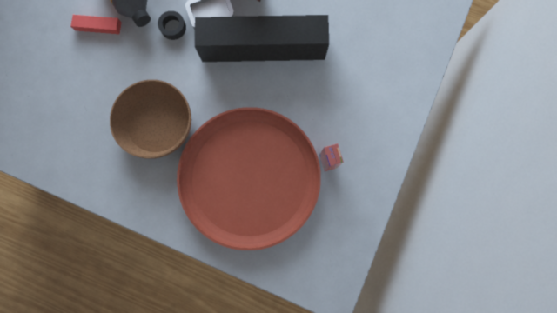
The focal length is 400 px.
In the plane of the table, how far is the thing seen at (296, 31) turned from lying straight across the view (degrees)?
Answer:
1°.
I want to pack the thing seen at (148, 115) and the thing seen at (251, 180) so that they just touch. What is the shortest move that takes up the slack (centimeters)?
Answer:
0.6 centimeters.
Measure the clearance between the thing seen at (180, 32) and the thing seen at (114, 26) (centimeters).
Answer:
7.6 centimeters.
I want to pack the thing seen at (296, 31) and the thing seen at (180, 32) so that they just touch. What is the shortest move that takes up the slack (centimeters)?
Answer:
3.4 centimeters.
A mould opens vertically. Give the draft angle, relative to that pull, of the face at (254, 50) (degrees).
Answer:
0°.
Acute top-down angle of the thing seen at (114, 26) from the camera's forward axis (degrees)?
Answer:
83°.
